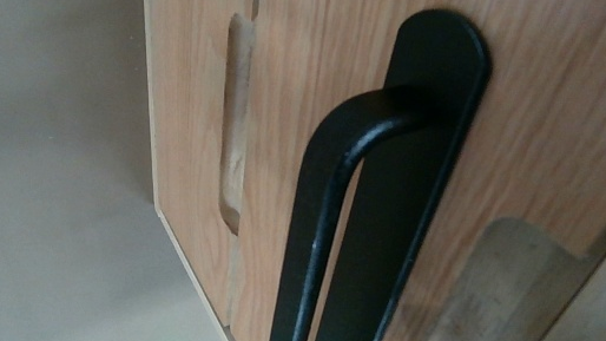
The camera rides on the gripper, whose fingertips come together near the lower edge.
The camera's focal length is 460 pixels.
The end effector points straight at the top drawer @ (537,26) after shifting 6.8cm right and 9.5cm up.
